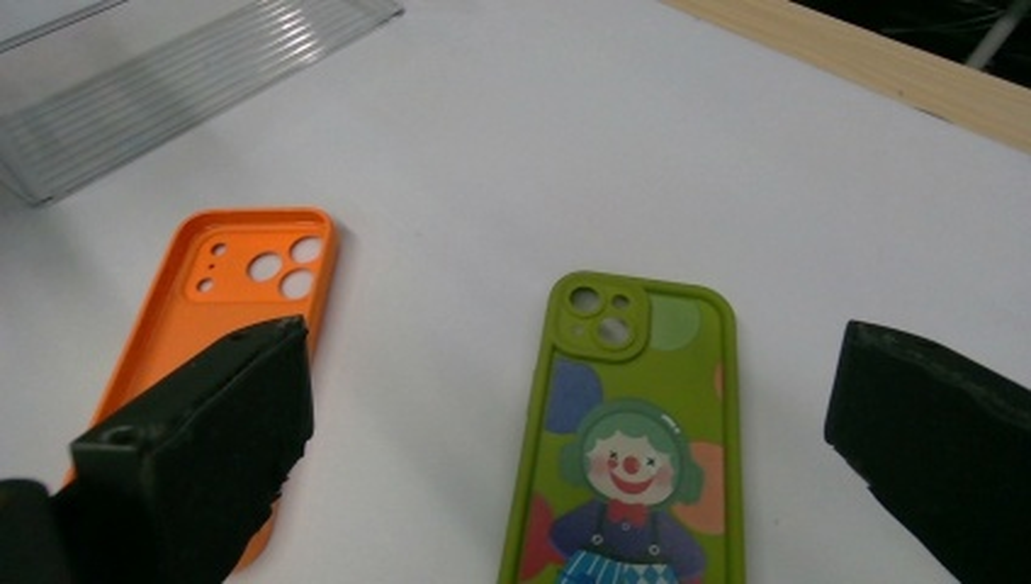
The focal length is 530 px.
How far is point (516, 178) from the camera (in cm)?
27.0
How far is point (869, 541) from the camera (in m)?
0.172
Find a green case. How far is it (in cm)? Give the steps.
Location: (623, 517)
Edge pixels: (526, 428), (737, 428)
Size in pixels = 737 − 526 = 211 px
Real size ≈ 7.4 cm
Distance from the camera = focal length × real size ÷ size in pixels = 530 × 7.4 ÷ 211 = 18.6 cm
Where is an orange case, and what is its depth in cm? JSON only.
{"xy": [241, 264], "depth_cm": 24.6}
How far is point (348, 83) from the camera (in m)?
0.322
